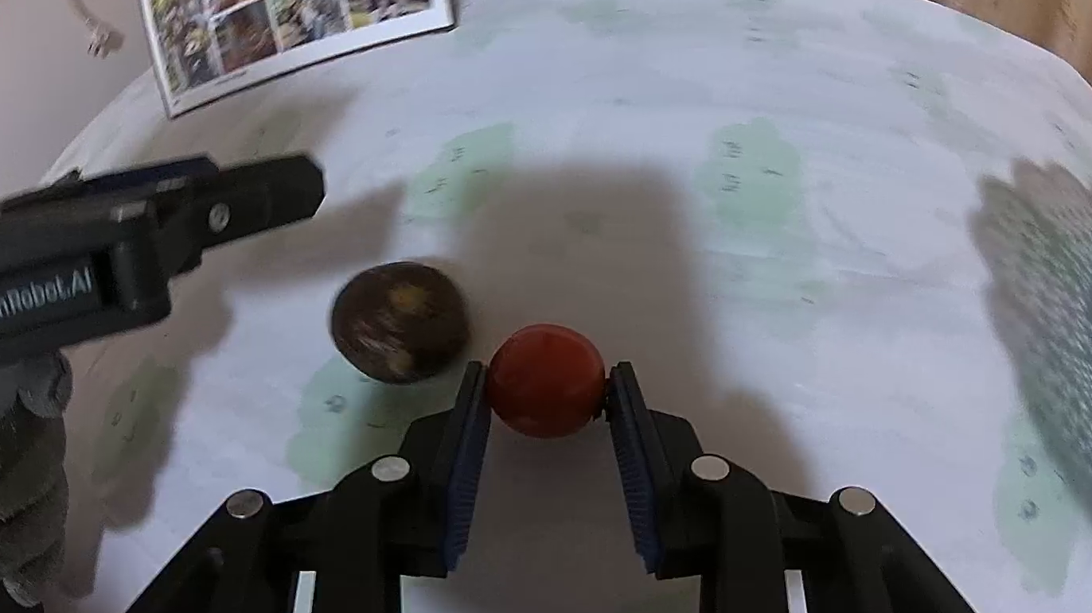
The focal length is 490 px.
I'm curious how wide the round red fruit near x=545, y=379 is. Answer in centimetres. 2.7
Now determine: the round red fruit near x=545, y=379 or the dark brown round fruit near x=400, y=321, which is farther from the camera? dark brown round fruit
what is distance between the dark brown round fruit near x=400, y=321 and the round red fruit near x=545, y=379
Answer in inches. 1.9
